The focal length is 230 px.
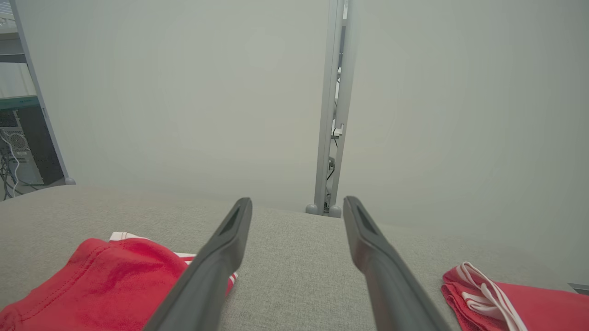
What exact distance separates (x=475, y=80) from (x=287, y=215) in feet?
1.800

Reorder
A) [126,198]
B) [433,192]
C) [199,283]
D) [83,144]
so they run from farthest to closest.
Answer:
1. [83,144]
2. [433,192]
3. [126,198]
4. [199,283]

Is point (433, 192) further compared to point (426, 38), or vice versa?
point (433, 192)

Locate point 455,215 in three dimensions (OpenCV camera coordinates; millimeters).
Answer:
(474, 91, 656)

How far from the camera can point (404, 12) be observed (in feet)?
1.664

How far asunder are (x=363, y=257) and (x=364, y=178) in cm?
62.6

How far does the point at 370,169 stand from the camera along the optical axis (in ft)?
2.177

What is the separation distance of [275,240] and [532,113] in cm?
67.9

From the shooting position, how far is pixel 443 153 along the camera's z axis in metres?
0.601

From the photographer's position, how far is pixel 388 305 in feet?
0.201

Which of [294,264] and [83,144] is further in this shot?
[83,144]

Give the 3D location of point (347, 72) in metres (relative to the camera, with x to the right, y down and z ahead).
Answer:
(0.140, -0.290, 0.585)

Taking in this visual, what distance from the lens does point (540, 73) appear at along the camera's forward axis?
1.597 feet

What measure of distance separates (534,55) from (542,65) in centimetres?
2.9

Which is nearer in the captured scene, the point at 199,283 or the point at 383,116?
the point at 199,283

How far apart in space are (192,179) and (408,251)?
2.239 feet

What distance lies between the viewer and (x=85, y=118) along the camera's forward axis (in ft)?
2.453

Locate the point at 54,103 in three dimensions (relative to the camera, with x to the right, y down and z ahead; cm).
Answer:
(-81.9, -27.7, 74.1)

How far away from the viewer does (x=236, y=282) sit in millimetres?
258

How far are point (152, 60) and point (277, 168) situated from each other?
482mm

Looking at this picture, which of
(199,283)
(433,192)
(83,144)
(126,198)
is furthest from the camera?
(83,144)

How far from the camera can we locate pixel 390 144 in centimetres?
62.5

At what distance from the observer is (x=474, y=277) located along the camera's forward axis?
0.799 feet
